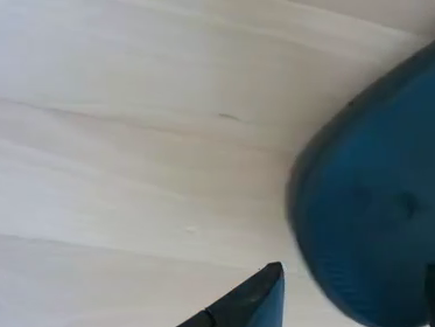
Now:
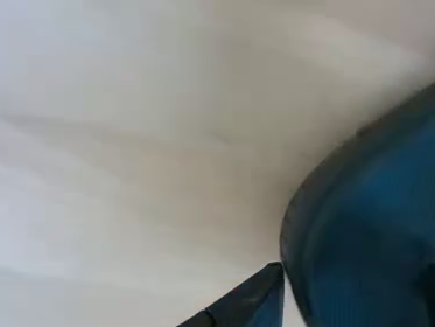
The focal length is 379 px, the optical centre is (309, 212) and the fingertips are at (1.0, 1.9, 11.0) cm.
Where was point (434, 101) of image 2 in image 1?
[410, 70]
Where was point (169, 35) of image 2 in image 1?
[175, 33]
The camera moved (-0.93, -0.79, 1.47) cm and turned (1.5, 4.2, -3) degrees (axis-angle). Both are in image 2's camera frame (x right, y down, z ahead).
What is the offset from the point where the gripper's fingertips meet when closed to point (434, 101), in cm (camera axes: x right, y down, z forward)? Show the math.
Match in image 1: (410, 70)
Lens distortion: small
Corrected for the turn = (410, 70) rotated by (-1.5, -4.2, 3) degrees = (387, 88)
Parallax in x = 387 - 434 = -47 px
Pixels from centre = 387 - 309 = 78 px
Depth = (focal length * move right - pixels from centre * move ahead) / parallax = (379 * (-0.93) - 78 * 1.47) / (-47) = (-352.47 - 114.66) / (-47) = -467.13 / (-47) = 9.9 cm
Right of the camera = (x - centre x) * depth / focal length = (434 - 309) * 9.9 / 379 = 3.3 cm
Down from the camera = (y - centre y) * depth / focal length = (101 - 212) * 9.9 / 379 = -2.9 cm
From the fingertips = (right, down, depth) - fingertips = (3.3, -2.9, 9.9) - (1.0, 1.9, 11.0) = (2.3, -4.8, -1.1) cm
Would the fingertips close on that exact spot? no
